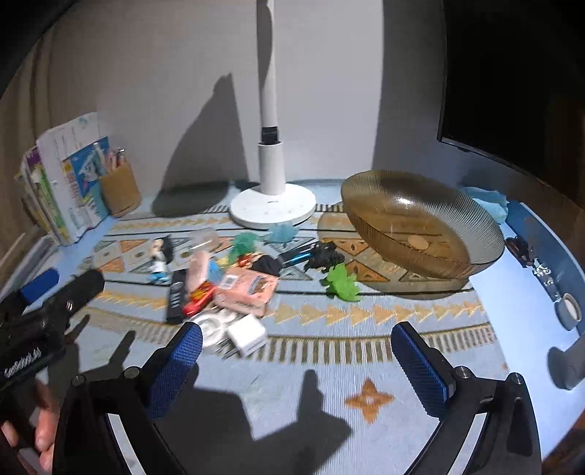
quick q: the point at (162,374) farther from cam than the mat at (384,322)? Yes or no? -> No.
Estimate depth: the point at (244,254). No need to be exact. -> 28 cm.
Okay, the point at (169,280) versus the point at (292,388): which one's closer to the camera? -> The point at (292,388).
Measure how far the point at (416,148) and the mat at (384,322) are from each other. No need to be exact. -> 39 cm.
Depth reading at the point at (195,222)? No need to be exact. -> 38 cm.
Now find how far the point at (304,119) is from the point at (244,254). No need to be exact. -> 30 cm.
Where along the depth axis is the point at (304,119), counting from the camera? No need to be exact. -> 38 cm.
